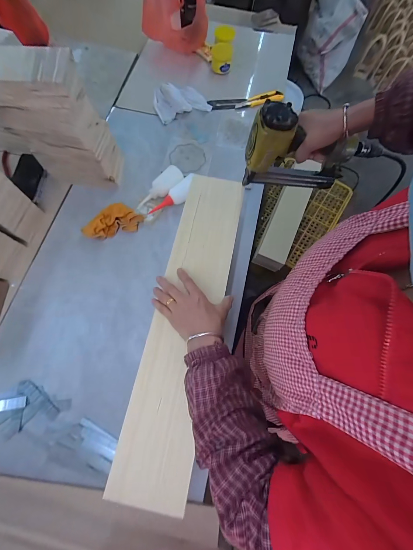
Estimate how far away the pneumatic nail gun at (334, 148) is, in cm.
44.3
